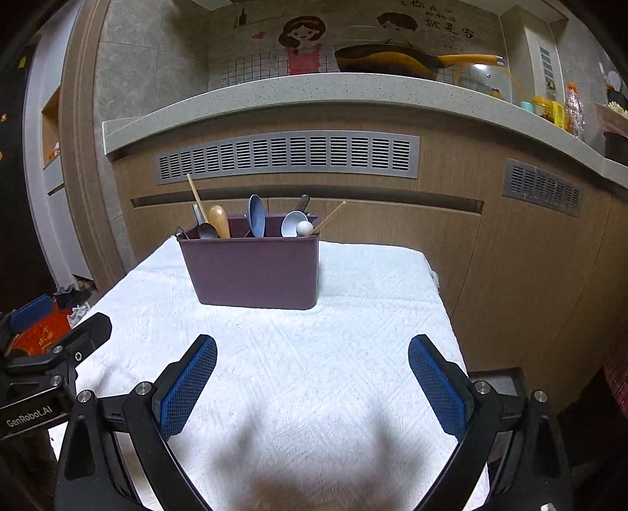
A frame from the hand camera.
Q: How far away from the viewer does pixel (200, 310) sit?
A: 0.522 metres
B: 0.323 metres
A: B
Q: From where the camera stands, is pixel (261, 364) or pixel (303, 179) closer?
A: pixel (303, 179)
B: pixel (261, 364)
A: B
Q: Quick one: pixel (217, 151) or pixel (309, 79), which is farther out from the camera?
A: pixel (309, 79)
B: pixel (217, 151)
A: B
Q: I need to know which is nearer the camera, pixel (268, 322) or pixel (314, 453).
A: pixel (314, 453)
B: pixel (268, 322)
A: A
